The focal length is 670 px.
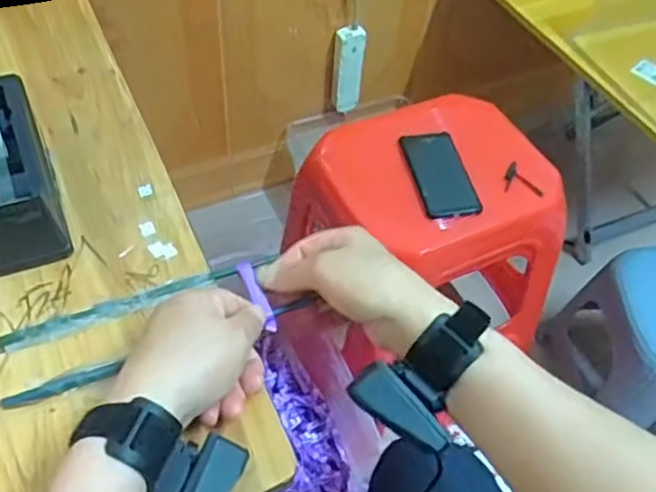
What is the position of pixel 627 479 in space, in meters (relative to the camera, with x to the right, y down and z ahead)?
(0.159, 0.124, 0.353)

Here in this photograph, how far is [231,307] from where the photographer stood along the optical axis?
17.68 inches

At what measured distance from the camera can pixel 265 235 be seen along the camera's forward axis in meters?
1.588

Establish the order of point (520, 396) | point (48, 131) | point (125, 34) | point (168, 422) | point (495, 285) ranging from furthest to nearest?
point (495, 285)
point (125, 34)
point (48, 131)
point (520, 396)
point (168, 422)

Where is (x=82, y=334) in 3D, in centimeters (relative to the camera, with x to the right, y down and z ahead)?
(-17.0, 6.2, 46.3)

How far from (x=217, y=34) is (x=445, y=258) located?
0.625 m

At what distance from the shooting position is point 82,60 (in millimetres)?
664

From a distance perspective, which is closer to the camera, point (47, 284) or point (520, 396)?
point (520, 396)

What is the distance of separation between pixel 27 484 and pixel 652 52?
1.113m

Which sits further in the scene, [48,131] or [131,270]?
[48,131]

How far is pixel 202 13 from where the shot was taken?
3.843 feet

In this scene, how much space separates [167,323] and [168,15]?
0.888 metres

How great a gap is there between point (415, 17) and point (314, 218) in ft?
2.032

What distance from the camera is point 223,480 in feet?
1.243

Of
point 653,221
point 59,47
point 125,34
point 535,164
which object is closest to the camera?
point 59,47

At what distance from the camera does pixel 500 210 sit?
920 mm

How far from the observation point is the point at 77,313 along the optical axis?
477mm

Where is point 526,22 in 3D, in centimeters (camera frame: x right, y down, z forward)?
(35.1, -39.5, 117.8)

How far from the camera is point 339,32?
1315mm

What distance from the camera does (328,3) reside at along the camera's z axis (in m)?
1.269

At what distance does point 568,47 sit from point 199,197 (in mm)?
809

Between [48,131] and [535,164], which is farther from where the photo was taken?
[535,164]

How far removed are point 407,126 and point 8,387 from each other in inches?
26.68
